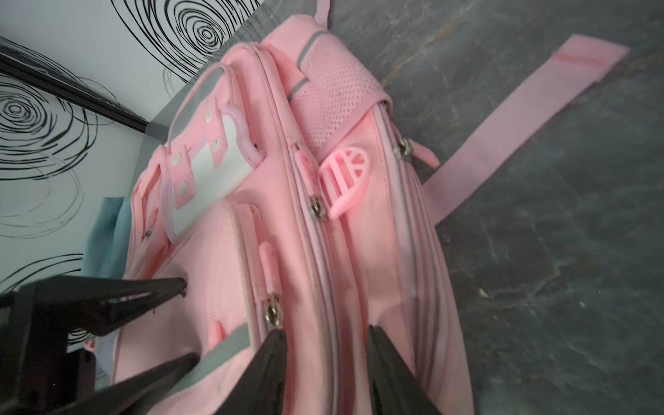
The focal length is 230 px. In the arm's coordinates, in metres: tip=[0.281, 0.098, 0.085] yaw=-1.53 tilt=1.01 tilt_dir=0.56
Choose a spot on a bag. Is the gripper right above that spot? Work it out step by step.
Bag: at (284, 209)
Spot straight below the gripper: (354, 331)
Error right in the picture ≈ -0.034 m
Error up in the picture ≈ 0.061 m
Picture right, in the arm's axes = (cos(yaw), sin(yaw)) = (cos(-1.53), sin(-1.53)) = (0.041, -0.999)
Picture up, in the arm's axes = (-sin(yaw), cos(yaw)) = (0.999, 0.041)
Move = error right × picture right + error up × picture up = -0.034 × (0.041, -0.999) + 0.061 × (0.999, 0.041) = (0.060, 0.036) m
Goal = tip + move = (0.281, 0.098) + (0.060, 0.036) = (0.341, 0.134) m
Length of the move = √(0.060² + 0.036²) = 0.070 m
Lined up (within 0.02 m)? 0.070 ≥ 0.02, so no
